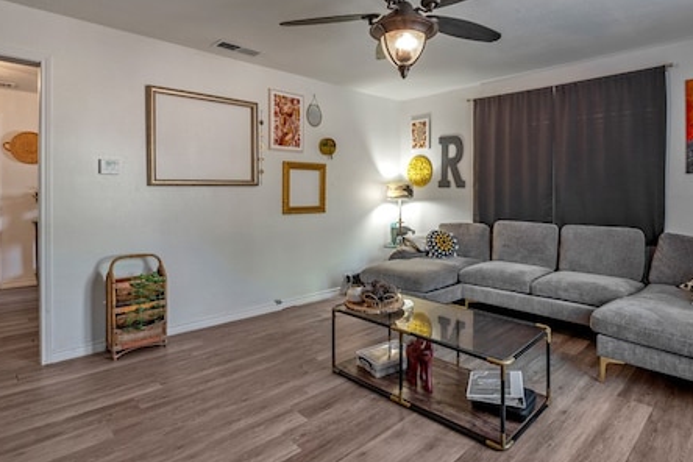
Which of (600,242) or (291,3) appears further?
(600,242)

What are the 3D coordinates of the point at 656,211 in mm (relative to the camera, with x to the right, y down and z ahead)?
(2647, -175, 3289)

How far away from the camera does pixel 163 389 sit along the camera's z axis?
2.69 m

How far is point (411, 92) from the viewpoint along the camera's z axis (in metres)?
4.92

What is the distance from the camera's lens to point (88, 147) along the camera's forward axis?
3147 mm

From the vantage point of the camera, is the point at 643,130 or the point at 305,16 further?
the point at 643,130

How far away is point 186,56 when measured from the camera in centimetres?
353

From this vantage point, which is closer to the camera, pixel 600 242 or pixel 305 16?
pixel 305 16

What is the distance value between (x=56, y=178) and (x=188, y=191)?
91 centimetres

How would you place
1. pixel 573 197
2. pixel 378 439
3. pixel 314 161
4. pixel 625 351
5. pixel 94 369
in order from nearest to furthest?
pixel 378 439, pixel 625 351, pixel 94 369, pixel 573 197, pixel 314 161

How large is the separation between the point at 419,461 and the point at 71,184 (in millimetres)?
2930

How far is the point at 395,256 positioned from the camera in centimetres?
450

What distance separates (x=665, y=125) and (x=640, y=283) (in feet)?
4.38

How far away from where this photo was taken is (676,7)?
2448 millimetres

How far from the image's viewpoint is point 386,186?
522 cm

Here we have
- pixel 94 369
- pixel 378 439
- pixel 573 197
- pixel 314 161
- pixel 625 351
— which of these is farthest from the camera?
pixel 314 161

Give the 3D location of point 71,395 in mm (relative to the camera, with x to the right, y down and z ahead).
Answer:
(-1603, 946, 2650)

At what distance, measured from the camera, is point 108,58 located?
317cm

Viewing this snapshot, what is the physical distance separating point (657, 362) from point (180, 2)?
3.69 meters

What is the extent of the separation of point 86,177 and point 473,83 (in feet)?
12.6

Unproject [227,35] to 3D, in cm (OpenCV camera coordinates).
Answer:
(-93, -156, 318)

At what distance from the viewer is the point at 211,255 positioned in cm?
383

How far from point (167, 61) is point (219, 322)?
2304 millimetres
